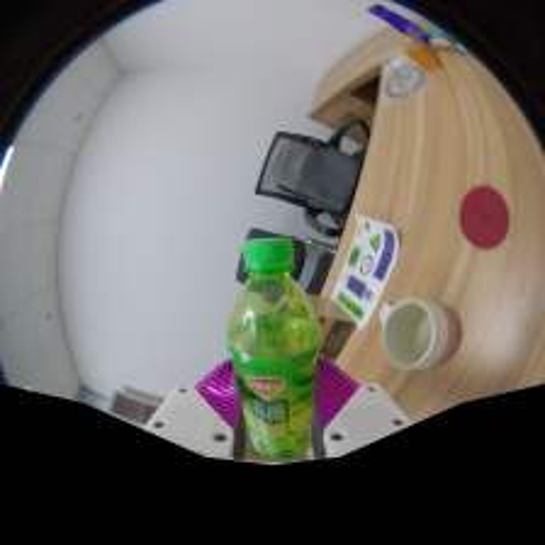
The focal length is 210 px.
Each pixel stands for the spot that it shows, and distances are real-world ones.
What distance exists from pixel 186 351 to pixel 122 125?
208.0 cm

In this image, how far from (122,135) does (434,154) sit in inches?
75.47

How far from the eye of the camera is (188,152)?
4.156 feet

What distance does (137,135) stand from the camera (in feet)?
3.641

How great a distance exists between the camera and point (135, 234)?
134.7 cm

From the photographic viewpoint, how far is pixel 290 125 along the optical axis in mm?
1353

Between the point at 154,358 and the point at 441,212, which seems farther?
the point at 154,358

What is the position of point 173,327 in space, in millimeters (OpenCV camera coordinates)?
(-849, 475, 1625)

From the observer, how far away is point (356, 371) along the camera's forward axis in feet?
1.067

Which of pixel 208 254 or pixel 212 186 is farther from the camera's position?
pixel 208 254

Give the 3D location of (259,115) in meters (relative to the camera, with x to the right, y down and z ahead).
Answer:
(-0.111, -1.176, 1.283)

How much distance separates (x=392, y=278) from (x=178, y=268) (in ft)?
4.932

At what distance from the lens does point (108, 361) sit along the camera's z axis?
1.572 meters

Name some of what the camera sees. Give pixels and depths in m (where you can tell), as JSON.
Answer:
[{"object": "white cup", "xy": [414, 332], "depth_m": 0.225}, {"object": "green plastic bottle", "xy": [271, 341], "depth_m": 0.091}, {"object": "wooden table", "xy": [463, 147]}, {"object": "black office chair", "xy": [310, 173], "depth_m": 0.983}]

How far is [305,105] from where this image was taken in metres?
1.314

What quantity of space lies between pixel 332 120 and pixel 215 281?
1.389 m

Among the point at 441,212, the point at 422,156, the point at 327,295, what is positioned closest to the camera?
the point at 441,212

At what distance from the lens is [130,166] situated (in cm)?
118.0
